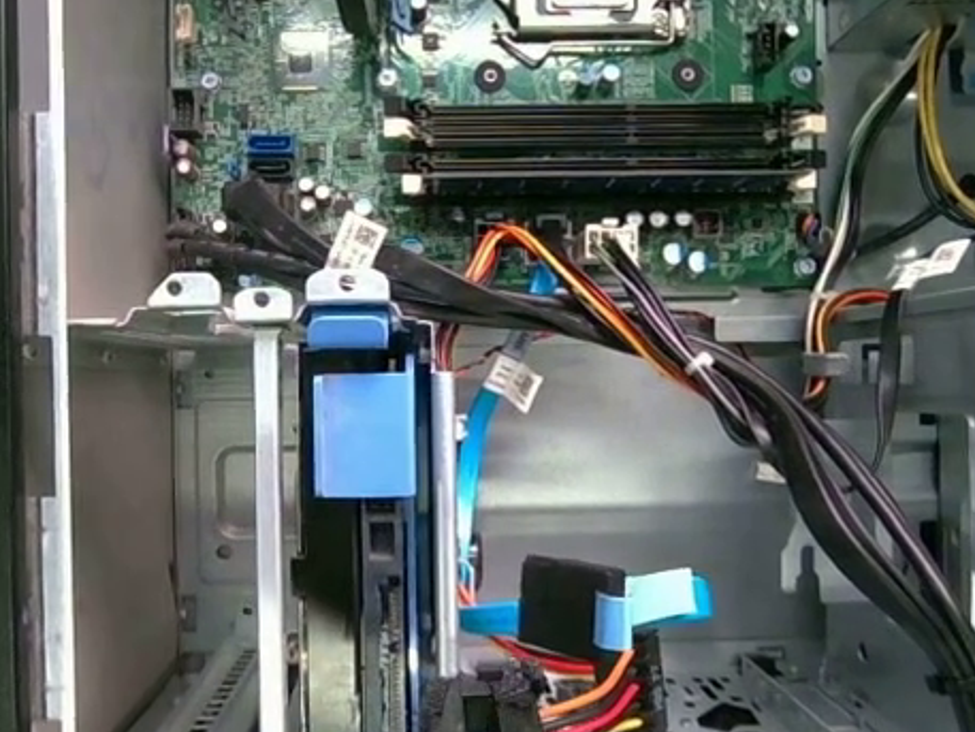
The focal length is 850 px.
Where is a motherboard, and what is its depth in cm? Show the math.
Position in the image: (442, 50)
Endpoints: (173, 76), (818, 76)
Size in pixels = 818 - 173 = 645 px
True size ≈ 24.4 cm
Depth = focal length × true size / size in pixels = 850 × 24.4 / 645 = 32.2 cm
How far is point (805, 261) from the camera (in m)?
0.319
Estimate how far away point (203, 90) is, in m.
0.316
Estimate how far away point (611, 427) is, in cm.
33.9
